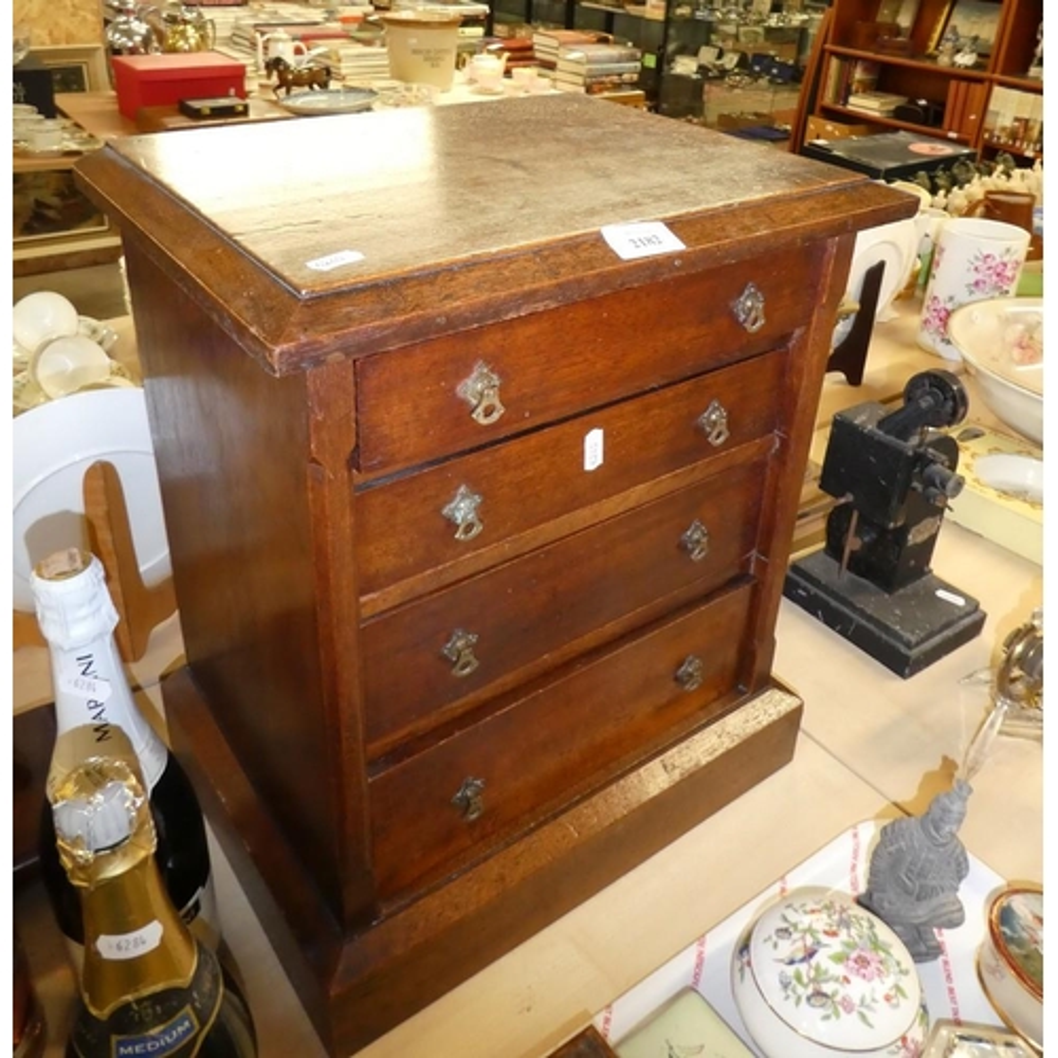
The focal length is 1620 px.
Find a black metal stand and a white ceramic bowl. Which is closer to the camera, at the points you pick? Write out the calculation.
Black metal stand: at (885, 614), depth ≈ 126.7 cm
White ceramic bowl: at (1016, 959), depth ≈ 95.1 cm
Depths: 95.1 < 126.7
Closer to the camera: white ceramic bowl
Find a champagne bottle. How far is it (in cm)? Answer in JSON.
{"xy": [108, 709], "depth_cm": 92.5}
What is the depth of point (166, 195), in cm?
94.3
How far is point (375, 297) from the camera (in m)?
0.847
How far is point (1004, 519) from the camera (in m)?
1.363
